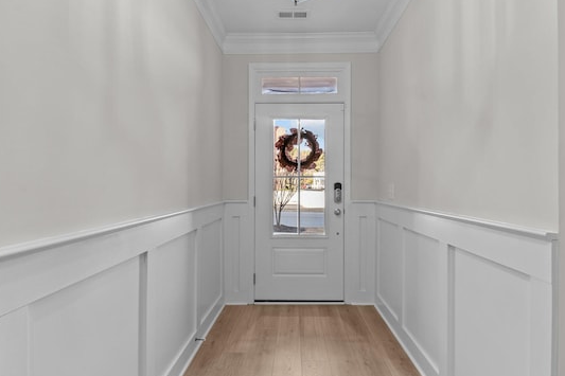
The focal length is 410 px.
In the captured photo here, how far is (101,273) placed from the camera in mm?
1471

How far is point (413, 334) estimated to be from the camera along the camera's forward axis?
2.72 m

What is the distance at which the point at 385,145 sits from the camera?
3.62 m

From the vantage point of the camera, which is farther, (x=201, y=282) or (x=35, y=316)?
(x=201, y=282)

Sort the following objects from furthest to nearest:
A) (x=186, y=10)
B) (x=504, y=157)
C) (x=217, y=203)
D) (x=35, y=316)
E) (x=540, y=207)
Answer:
(x=217, y=203) > (x=186, y=10) > (x=504, y=157) > (x=540, y=207) > (x=35, y=316)

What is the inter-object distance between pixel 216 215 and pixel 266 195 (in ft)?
2.07

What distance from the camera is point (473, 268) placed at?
71.0 inches

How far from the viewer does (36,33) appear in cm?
107

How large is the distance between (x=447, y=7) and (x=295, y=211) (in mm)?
2393

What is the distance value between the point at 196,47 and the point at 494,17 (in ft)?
6.57

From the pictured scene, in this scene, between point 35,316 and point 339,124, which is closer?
point 35,316

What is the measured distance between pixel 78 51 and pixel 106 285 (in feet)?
2.70

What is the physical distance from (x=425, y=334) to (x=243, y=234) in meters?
2.07

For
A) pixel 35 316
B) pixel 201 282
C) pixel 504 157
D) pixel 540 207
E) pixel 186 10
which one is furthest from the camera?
pixel 201 282

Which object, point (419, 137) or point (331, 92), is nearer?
point (419, 137)

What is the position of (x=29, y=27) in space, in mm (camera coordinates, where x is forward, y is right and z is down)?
(1041, -647, -412)

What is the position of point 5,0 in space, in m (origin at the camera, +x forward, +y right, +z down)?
(0.96, -0.65, -0.44)

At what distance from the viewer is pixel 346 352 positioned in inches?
113

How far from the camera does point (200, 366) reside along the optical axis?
2.63 metres

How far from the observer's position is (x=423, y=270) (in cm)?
252

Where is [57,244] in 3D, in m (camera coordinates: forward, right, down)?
(1.13, -0.62, 0.15)

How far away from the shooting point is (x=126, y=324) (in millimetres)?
1707

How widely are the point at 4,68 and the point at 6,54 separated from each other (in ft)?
0.11
